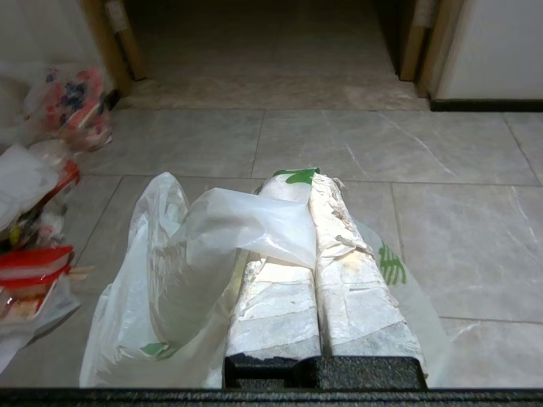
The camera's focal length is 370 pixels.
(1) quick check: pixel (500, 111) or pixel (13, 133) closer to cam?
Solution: Pixel (13, 133)
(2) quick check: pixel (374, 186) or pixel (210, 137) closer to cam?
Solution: Pixel (374, 186)
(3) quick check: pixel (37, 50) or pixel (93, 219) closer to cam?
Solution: Pixel (93, 219)
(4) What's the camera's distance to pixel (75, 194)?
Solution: Around 109.9 centimetres
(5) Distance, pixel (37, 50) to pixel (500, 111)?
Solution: Around 159.7 centimetres
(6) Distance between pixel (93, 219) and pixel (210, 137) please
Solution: Around 45.7 centimetres
